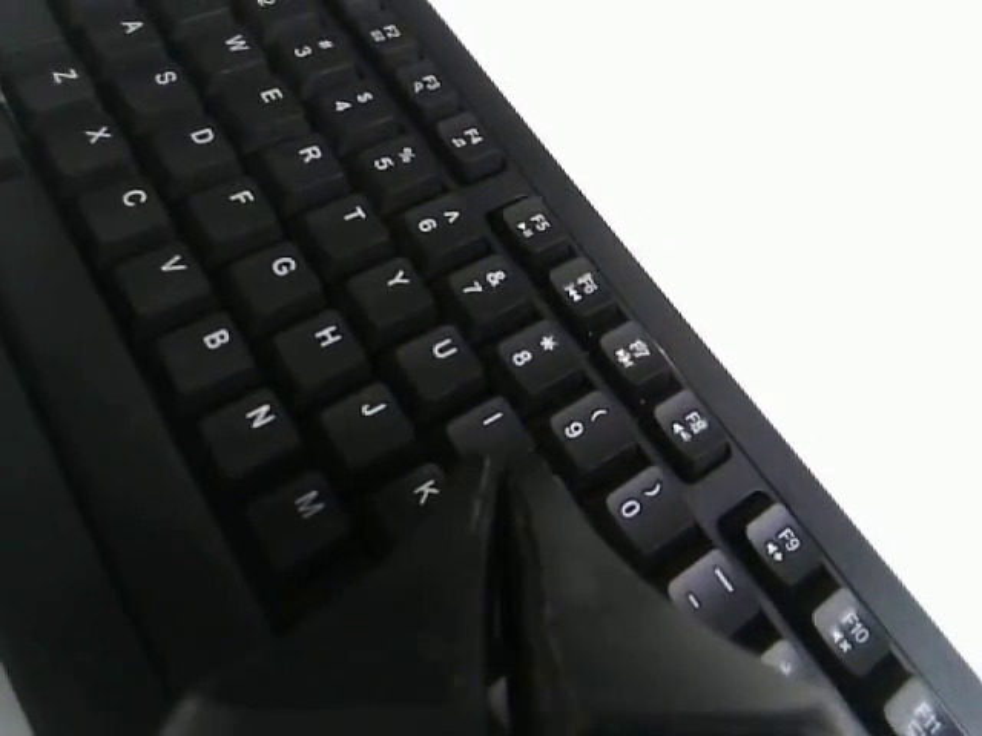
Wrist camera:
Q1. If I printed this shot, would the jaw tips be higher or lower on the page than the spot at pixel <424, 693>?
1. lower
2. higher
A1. 2

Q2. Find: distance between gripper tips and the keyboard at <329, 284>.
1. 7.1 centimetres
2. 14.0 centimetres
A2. 1

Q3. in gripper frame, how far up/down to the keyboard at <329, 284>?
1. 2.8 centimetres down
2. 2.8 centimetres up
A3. 2

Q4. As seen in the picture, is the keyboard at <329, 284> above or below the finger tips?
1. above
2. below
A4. 1

